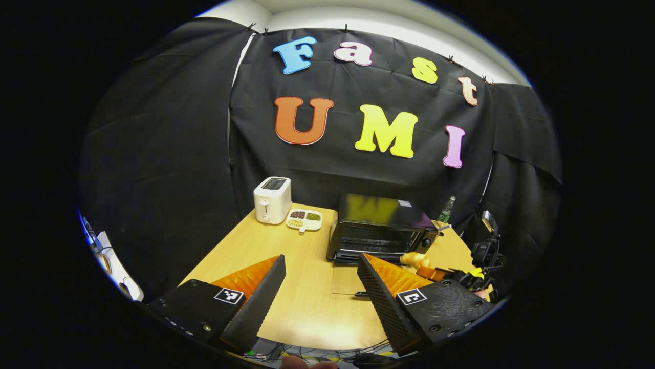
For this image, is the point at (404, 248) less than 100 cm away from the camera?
Yes.

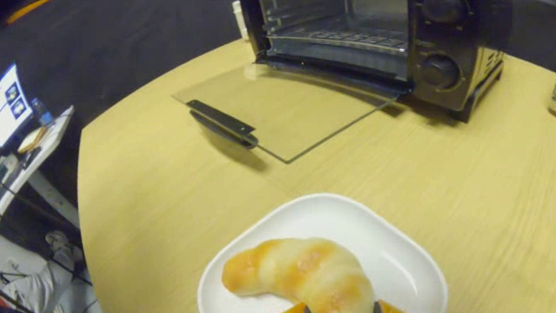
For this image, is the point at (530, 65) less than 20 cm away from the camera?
No.

